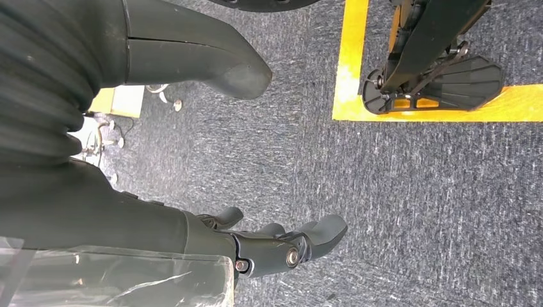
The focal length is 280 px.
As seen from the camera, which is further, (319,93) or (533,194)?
(319,93)

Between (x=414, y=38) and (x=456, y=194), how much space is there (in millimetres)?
332

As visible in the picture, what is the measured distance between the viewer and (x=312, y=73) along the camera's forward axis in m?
0.737

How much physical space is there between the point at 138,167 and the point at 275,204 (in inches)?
35.82

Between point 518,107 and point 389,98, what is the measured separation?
207 millimetres

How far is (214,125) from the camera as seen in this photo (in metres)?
1.001

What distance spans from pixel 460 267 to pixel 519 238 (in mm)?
104

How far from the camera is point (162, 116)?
126.0 centimetres

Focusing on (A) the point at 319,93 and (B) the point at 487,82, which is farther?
(A) the point at 319,93

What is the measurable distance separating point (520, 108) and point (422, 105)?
14.8 centimetres

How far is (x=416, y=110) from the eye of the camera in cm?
55.9

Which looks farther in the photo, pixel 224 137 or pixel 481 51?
pixel 224 137

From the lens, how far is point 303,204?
0.726m

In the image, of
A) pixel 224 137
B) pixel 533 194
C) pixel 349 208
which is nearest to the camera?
pixel 533 194

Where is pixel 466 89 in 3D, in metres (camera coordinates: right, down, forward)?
(0.352, -0.121, 0.490)

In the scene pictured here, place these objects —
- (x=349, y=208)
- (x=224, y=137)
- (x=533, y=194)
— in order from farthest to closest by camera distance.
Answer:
(x=224, y=137), (x=349, y=208), (x=533, y=194)

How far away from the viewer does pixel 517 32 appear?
1.534 feet

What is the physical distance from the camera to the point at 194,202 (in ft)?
3.436

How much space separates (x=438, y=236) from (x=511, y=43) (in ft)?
1.198

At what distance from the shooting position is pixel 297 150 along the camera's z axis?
2.466 feet

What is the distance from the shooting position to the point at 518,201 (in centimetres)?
45.0

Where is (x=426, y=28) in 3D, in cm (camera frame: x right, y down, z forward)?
(16.8, -13.9, 29.5)

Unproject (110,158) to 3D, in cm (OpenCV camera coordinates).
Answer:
(-96.3, 1.0, 164.8)
